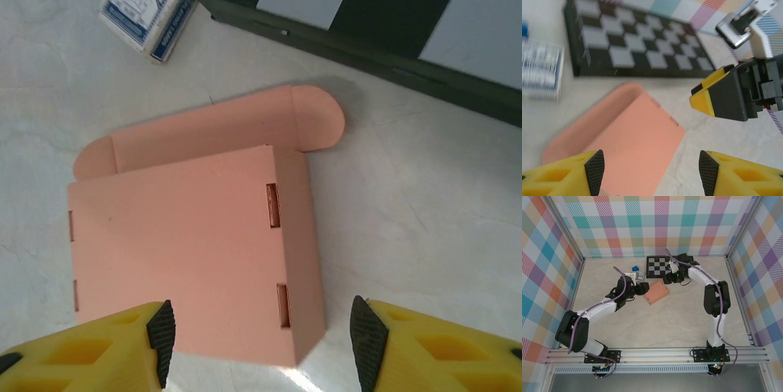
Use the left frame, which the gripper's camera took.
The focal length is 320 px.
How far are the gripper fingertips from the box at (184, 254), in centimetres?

About 8.4 centimetres.

